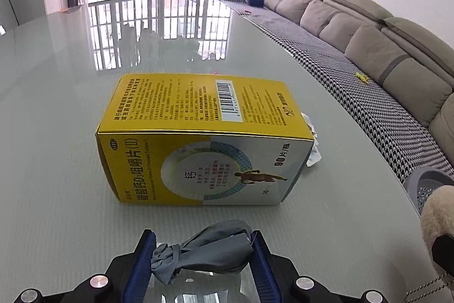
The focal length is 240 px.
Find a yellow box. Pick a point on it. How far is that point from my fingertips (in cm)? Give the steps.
Where the fingertips would meet: pixel (201, 238), depth: about 13.1 cm
Yellow box: pixel (178, 139), depth: about 12.2 cm
Forward = object depth - fingertip depth = 12.2 - 13.1 = -0.9 cm
Right of the fingertips: about -1.2 cm
Down from the fingertips: about -5.3 cm
Straight-line distance = sqrt(forward^2 + right^2 + down^2) = sqrt((-0.9)^2 + (-1.2)^2 + (-5.3)^2) = 5.5 cm
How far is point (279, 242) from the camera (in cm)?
15.2
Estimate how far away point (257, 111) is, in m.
0.133
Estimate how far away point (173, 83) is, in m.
0.148
